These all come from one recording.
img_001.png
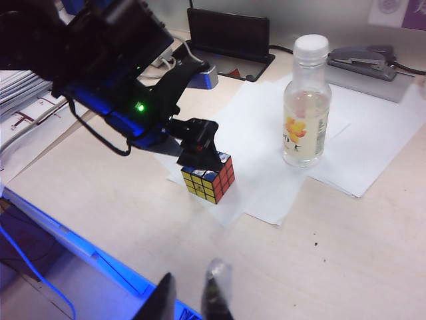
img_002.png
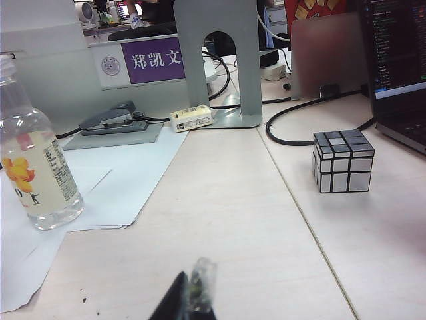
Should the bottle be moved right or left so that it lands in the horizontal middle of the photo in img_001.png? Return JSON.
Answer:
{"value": "left"}
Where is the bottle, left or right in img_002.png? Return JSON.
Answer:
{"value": "left"}
